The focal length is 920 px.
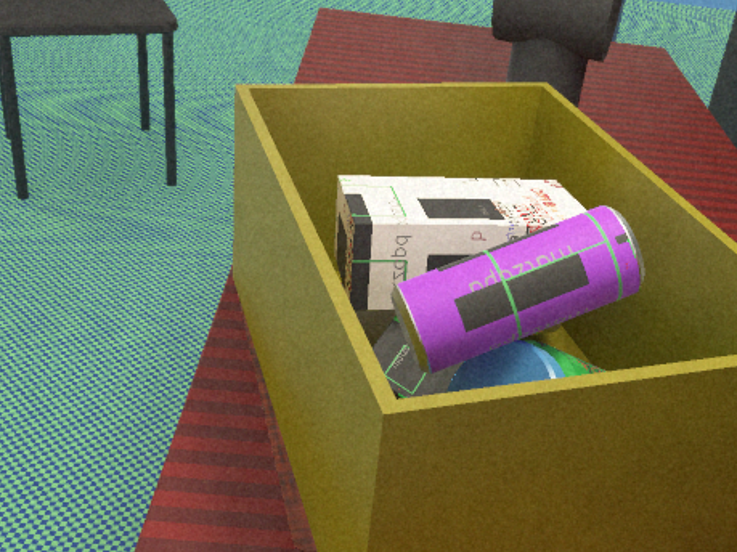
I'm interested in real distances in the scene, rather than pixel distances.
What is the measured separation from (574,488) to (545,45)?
1.935ft

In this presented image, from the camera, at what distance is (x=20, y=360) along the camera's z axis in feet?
6.227

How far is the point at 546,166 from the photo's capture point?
761 mm

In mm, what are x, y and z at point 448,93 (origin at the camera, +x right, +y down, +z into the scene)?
(65, -147, 738)

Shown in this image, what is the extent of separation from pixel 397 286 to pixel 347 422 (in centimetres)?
8.8

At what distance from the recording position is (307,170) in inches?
29.15

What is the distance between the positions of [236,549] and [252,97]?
330 millimetres

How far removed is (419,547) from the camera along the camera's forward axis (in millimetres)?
444

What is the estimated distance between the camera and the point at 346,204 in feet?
2.048

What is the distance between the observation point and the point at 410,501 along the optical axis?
1.392ft

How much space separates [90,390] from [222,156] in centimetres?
111.2

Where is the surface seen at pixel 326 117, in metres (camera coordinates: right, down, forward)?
(-0.032, -0.123, 0.720)

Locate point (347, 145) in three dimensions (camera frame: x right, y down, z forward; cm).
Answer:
(-1.6, -10.5, 73.8)

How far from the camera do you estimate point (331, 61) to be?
1.264 meters

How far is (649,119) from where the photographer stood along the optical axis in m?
1.194

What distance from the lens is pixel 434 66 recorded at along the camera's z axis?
4.228 feet
